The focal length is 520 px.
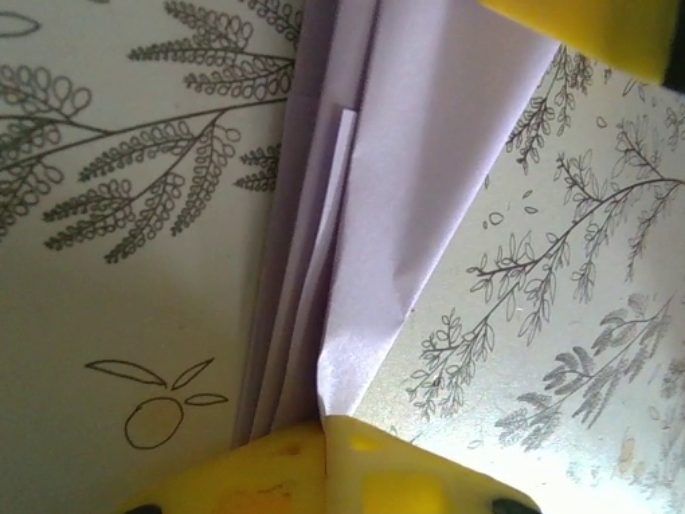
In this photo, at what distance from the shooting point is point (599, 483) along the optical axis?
18.6 centimetres

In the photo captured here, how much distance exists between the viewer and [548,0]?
64 millimetres

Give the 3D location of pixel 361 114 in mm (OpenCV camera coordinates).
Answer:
(3, -23, 83)

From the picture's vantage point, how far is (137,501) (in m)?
0.067

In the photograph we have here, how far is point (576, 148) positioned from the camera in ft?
0.451

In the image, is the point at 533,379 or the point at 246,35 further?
the point at 533,379

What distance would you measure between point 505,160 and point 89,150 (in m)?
0.088

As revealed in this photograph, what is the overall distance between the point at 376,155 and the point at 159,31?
3.8cm

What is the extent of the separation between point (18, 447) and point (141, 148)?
4.1 cm

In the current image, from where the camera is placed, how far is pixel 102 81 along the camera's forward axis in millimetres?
62

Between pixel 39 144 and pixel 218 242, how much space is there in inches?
1.05

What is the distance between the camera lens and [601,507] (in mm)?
190

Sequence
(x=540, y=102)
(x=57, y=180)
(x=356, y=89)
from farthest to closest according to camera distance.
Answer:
(x=540, y=102) > (x=356, y=89) > (x=57, y=180)

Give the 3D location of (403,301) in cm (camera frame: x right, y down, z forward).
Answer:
(1.1, 0.8, 10.0)

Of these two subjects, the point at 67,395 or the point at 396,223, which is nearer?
the point at 67,395

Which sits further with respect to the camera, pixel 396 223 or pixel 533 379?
pixel 533 379

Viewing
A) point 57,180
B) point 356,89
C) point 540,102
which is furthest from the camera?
point 540,102

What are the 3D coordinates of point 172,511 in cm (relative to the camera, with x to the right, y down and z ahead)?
(-2.1, 3.1, 6.2)

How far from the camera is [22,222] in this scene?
59 millimetres

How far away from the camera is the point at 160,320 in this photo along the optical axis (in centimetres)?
7.3

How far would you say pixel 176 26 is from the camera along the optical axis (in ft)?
0.220

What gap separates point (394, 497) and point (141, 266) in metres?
0.047
